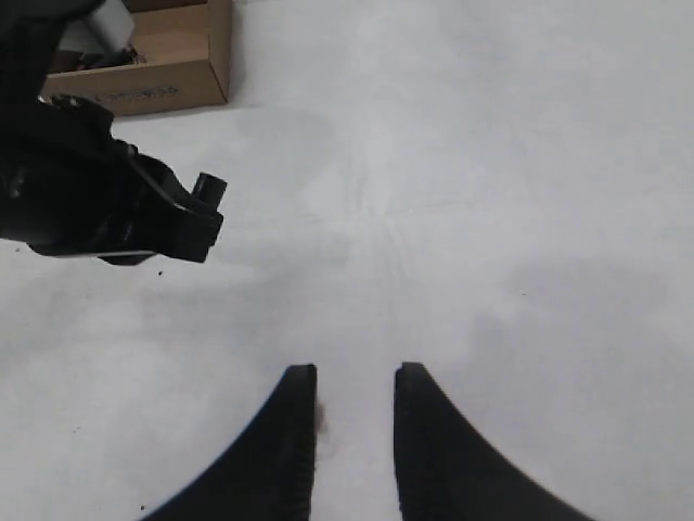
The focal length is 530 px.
Q: Let me know the depth of the point at (x=446, y=192). Answer in cm.
A: Roughly 40.3 centimeters.
Q: How far off is the point at (x=177, y=417) from whoever took this picture? Answer in cm.
A: Roughly 33.6 centimeters.
Q: Depth reading at the point at (x=46, y=456)? Answer in cm.
A: Roughly 33.0 centimeters.
Q: The point at (x=269, y=33) and the point at (x=550, y=175): which is further from the camera?
A: The point at (x=269, y=33).
Q: Need depth of the point at (x=678, y=428) from the camera. Answer in cm.
A: Roughly 31.4 centimeters.
Q: Say whether the point at (x=227, y=58) is located less than 100 centimeters from the camera that shot this. (yes/no)
A: Yes.
